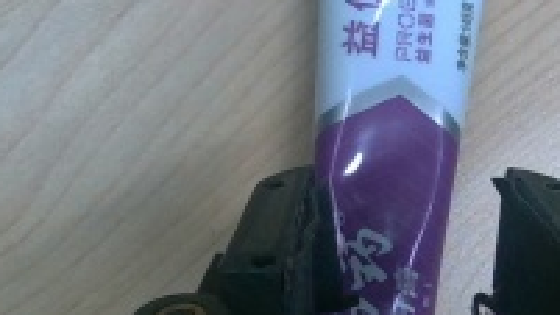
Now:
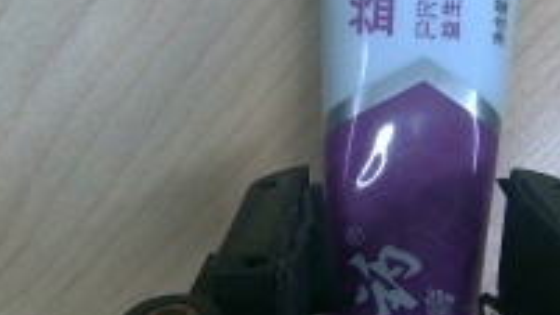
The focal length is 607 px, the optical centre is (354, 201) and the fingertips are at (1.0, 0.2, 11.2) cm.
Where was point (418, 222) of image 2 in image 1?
[391, 210]
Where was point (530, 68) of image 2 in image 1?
[487, 95]
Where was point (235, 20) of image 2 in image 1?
[243, 40]
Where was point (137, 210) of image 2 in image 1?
[145, 196]
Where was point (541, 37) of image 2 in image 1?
[496, 70]
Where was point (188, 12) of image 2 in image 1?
[203, 31]
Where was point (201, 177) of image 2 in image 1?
[205, 170]
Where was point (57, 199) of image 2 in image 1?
[73, 183]
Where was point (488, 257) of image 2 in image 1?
[462, 248]
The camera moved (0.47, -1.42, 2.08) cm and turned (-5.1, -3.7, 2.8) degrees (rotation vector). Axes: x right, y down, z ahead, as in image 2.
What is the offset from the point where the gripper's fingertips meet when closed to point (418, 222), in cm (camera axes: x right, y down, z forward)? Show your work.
Match in image 1: (391, 210)
Lens distortion: small
With the camera's turn undone = (391, 210) rotated by (5.1, 3.7, -2.8) degrees = (430, 153)
Disparity in y = 153 - 222 = -69 px
Pixels from centre = 153 - 201 = -48 px
Depth = (focal length * move down - pixels from centre * move ahead) / disparity = (607 * (-1.42) - (-48) * 2.08) / (-69) = (-861.94 - (-99.84)) / (-69) = -762.1 / (-69) = 11.0 cm
Right of the camera = (x - centre x) * depth / focal length = (418 - 354) * 11.0 / 607 = 1.2 cm
Down from the camera = (y - centre y) * depth / focal length = (222 - 201) * 11.0 / 607 = 0.4 cm
From the fingertips = (right, down, depth) - fingertips = (1.2, 0.4, 11.0) - (1.0, 0.2, 11.2) = (0.2, 0.2, -0.2) cm
Between the fingers? yes
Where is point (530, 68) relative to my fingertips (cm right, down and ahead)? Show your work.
Match in image 1: (487, 95)
Lens distortion: small
With the camera's turn undone = (487, 95) rotated by (5.1, 3.7, -2.8) degrees = (525, 28)
Disparity in y = 28 - 68 = -40 px
Pixels from centre = 28 - 201 = -173 px
Depth = (focal length * move down - pixels from centre * move ahead) / disparity = (607 * (-1.42) - (-173) * 2.08) / (-40) = (-861.94 - (-359.84)) / (-40) = -502.1 / (-40) = 12.6 cm
Right of the camera = (x - centre x) * depth / focal length = (530 - 354) * 12.6 / 607 = 3.7 cm
Down from the camera = (y - centre y) * depth / focal length = (68 - 201) * 12.6 / 607 = -2.8 cm
From the fingertips = (right, down, depth) - fingertips = (3.7, -2.8, 12.6) - (1.0, 0.2, 11.2) = (2.7, -3.0, 1.4) cm
Between the fingers? no
